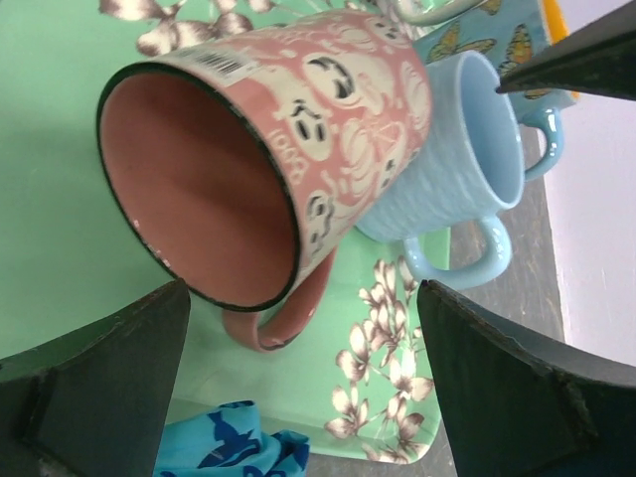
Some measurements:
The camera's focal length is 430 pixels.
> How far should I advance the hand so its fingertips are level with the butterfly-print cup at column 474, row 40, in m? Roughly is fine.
0.19m from the fingertips.
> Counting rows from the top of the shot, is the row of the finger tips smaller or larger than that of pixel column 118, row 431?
The row number is smaller for the finger tips.
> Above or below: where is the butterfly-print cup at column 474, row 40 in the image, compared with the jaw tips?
In the image, the butterfly-print cup at column 474, row 40 is above the jaw tips.
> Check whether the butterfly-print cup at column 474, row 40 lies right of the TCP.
yep
